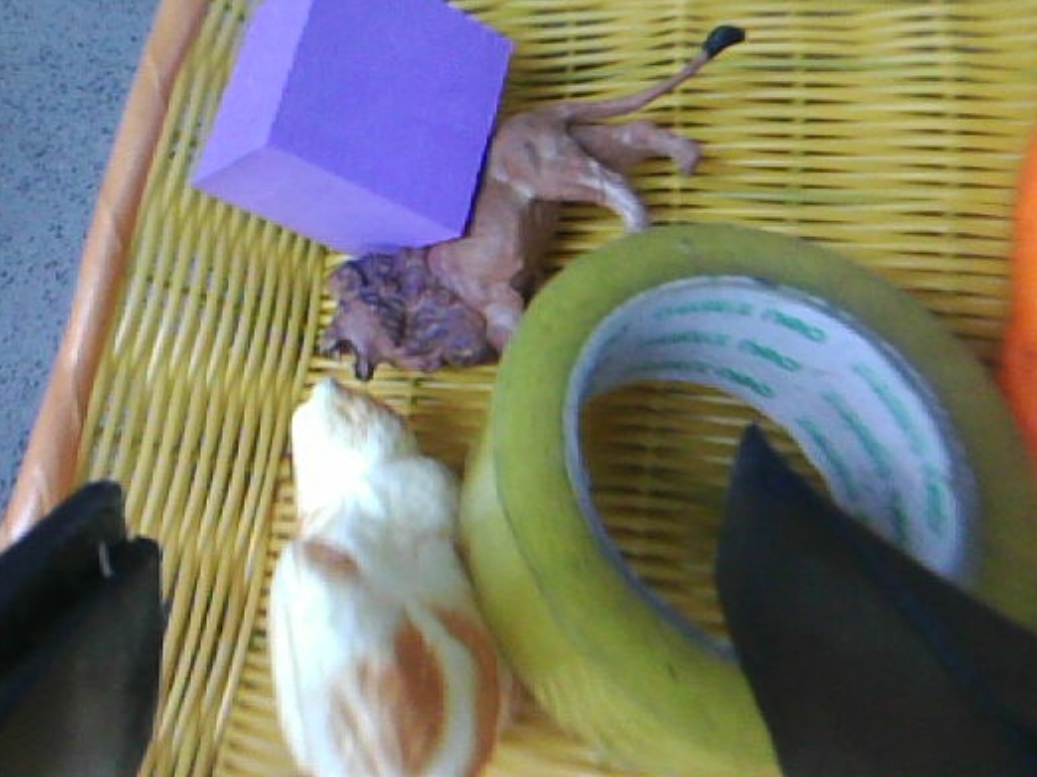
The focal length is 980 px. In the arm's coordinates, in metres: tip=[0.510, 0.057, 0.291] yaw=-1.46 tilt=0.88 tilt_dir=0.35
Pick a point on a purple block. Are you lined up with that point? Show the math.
Purple block: at (358, 110)
Where the gripper would land, going straight down: (553, 637)
Gap right in the picture ≈ -0.037 m
Gap up in the picture ≈ 0.126 m
Picture right, in the arm's axes = (cos(yaw), sin(yaw)) = (cos(-1.46), sin(-1.46)) = (0.111, -0.994)
Picture up, in the arm's axes = (-sin(yaw), cos(yaw)) = (0.994, 0.111)
Move = gap right × picture right + gap up × picture up = -0.037 × (0.111, -0.994) + 0.126 × (0.994, 0.111) = (0.121, 0.051) m
Goal = tip + move = (0.510, 0.057) + (0.121, 0.051) = (0.631, 0.108) m
Distance to move = √(0.121² + 0.051²) = 0.131 m
Lined up (within 0.02 m)? 0.131 ≥ 0.02, so no
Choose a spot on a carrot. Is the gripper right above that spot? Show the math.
Carrot: at (1028, 330)
Where the gripper would land, going straight down: (553, 637)
Gap right in the picture ≈ 0.105 m
Gap up in the picture ≈ 0.065 m
Picture right, in the arm's axes = (cos(yaw), sin(yaw)) = (cos(-1.46), sin(-1.46)) = (0.111, -0.994)
Picture up, in the arm's axes = (-sin(yaw), cos(yaw)) = (0.994, 0.111)
Move = gap right × picture right + gap up × picture up = 0.105 × (0.111, -0.994) + 0.065 × (0.994, 0.111) = (0.076, -0.097) m
Goal = tip + move = (0.510, 0.057) + (0.076, -0.097) = (0.586, -0.040) m
Distance to move = √(0.076² + (-0.097)²) = 0.123 m
Lined up (within 0.02 m)? 0.123 ≥ 0.02, so no
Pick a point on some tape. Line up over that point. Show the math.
Tape: at (755, 314)
Where the gripper would land, going straight down: (553, 637)
Gap right in the picture ≈ 0.048 m
Gap up in the picture ≈ 0.068 m
Picture right, in the arm's axes = (cos(yaw), sin(yaw)) = (cos(-1.46), sin(-1.46)) = (0.111, -0.994)
Picture up, in the arm's axes = (-sin(yaw), cos(yaw)) = (0.994, 0.111)
Move = gap right × picture right + gap up × picture up = 0.048 × (0.111, -0.994) + 0.068 × (0.994, 0.111) = (0.073, -0.040) m
Goal = tip + move = (0.510, 0.057) + (0.073, -0.040) = (0.583, 0.017) m
Distance to move = √(0.073² + (-0.040)²) = 0.083 m
Lined up before the move (within 0.02 m)? 0.083 ≥ 0.02, so no
